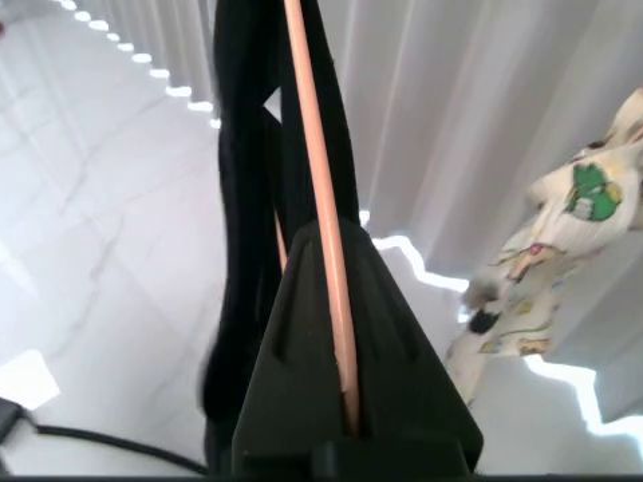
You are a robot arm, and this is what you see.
From this vantage point, how far off is the spot at (42, 367)? Reply in plain English.
=> 113 cm.
Compute the depth of the spot at (63, 68) in camera coordinates. Reply in plain English.
=> The camera is 207 cm from the spot at (63, 68).
I'd like the distance from the camera to the spot at (137, 74). Reply in plain English.
=> Looks like 207 cm.
Can you tell how far the spot at (43, 94) is from the camera? Reply in plain English.
=> I'd say 193 cm.
How far is the spot at (524, 413) located from the spot at (43, 94)? Reply in plain English.
=> Just about 229 cm.
What distance separates the spot at (142, 297) from the camera? Reply in plain English.
=> About 130 cm from the camera.
